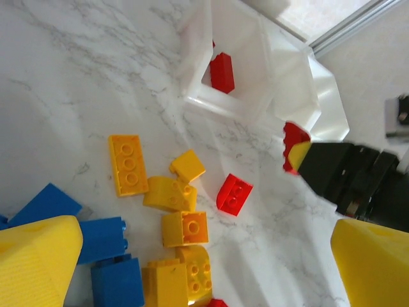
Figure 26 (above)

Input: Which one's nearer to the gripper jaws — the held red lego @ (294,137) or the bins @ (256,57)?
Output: the held red lego
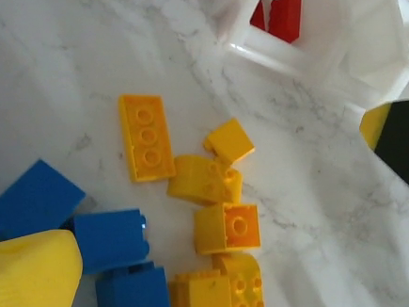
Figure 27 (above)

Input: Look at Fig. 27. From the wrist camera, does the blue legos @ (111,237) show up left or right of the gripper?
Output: left
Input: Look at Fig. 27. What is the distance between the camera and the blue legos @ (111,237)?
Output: roughly 210 mm
